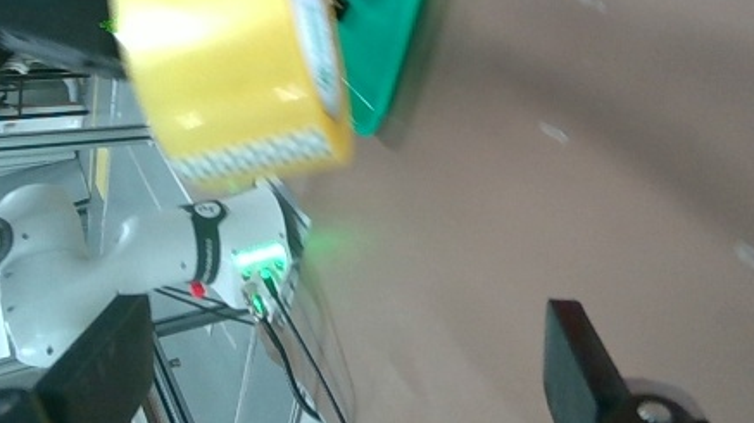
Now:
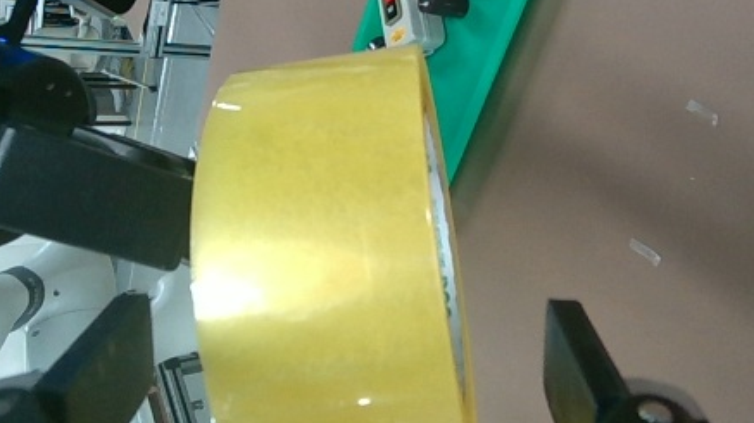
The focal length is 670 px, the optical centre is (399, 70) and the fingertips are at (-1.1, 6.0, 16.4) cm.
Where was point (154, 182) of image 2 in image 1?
out of view
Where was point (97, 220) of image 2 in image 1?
[47, 13]
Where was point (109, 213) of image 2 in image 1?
[55, 8]
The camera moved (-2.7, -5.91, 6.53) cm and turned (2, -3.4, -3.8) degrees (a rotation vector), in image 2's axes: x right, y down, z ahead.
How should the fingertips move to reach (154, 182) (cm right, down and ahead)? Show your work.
Match in image 1: out of view, so can't triangulate
Depth ~ 18.6 cm
Right of the camera = (x - centre x) * depth / focal length = (154 - 399) * 18.6 / 670 = -6.8 cm
Down from the camera = (y - centre y) * depth / focal length = (182 - 70) * 18.6 / 670 = 3.1 cm
From the fingertips = (right, down, depth) - fingertips = (-6.8, 3.1, 18.6) - (-1.1, 6.0, 16.4) = (-5.7, -2.9, 2.2) cm
Is that point where the fingertips would close? no
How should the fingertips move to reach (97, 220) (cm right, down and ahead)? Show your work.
Match in image 1: (47, 13)
Lens distortion: small
With the camera's turn undone = (47, 13) rotated by (-2, 3.4, 3.8) degrees = (101, 17)
Parallax in y = 17 - 220 = -203 px
Pixels from centre = 17 - 70 = -53 px
Depth = (focal length * move down - pixels from centre * move ahead) / parallax = (670 * (-5.91) - (-53) * 6.53) / (-203) = (-3959.7 - (-346.09)) / (-203) = -3613.61 / (-203) = 17.8 cm
Right of the camera = (x - centre x) * depth / focal length = (97 - 399) * 17.8 / 670 = -8.0 cm
Down from the camera = (y - centre y) * depth / focal length = (220 - 70) * 17.8 / 670 = 4.0 cm
From the fingertips = (right, down, depth) - fingertips = (-8.0, 4.0, 17.8) - (-1.1, 6.0, 16.4) = (-6.9, -2.0, 1.4) cm
Is that point where the fingertips would close? no
